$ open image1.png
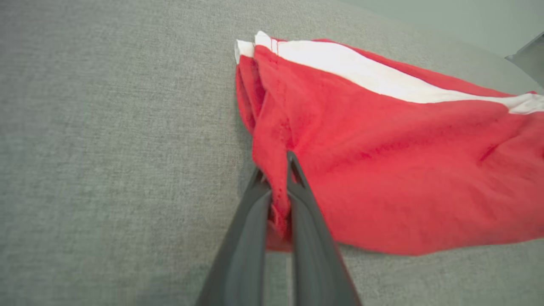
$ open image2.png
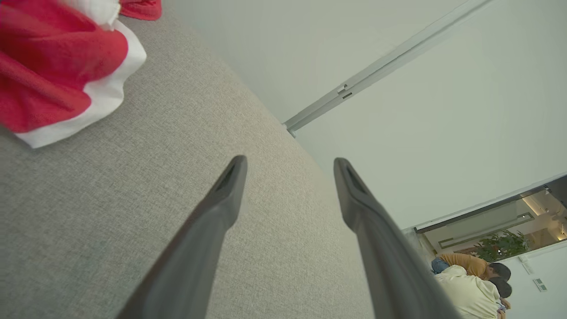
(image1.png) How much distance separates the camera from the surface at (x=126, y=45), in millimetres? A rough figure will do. I'd say 133mm.
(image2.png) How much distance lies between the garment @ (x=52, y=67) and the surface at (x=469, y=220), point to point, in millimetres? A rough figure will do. Approximately 4761mm.
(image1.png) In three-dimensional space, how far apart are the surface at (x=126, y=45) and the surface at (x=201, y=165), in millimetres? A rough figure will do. About 100mm.
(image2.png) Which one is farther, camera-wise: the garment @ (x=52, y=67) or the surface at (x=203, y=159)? The surface at (x=203, y=159) is further away.
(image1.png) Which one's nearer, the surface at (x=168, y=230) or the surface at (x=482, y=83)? That would be the surface at (x=168, y=230).
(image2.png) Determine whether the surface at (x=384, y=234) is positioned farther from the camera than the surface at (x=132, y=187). No
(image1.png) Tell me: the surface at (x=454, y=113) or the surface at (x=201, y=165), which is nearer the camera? Going with the surface at (x=201, y=165).
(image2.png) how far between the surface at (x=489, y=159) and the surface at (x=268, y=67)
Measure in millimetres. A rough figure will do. About 981mm apart.
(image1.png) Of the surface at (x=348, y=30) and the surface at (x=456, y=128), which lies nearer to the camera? The surface at (x=456, y=128), by the look of it.
